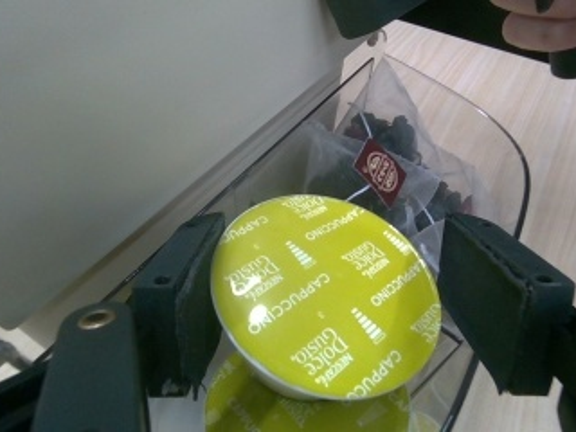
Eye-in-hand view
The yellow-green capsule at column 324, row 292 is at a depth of 7.8 centimetres.
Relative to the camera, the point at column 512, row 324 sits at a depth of 6.9 centimetres.
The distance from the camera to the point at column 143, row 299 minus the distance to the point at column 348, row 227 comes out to -2.2 centimetres.
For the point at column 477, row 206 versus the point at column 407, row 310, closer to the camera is the point at column 407, row 310.
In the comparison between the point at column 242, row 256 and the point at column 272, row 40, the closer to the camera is the point at column 242, row 256.
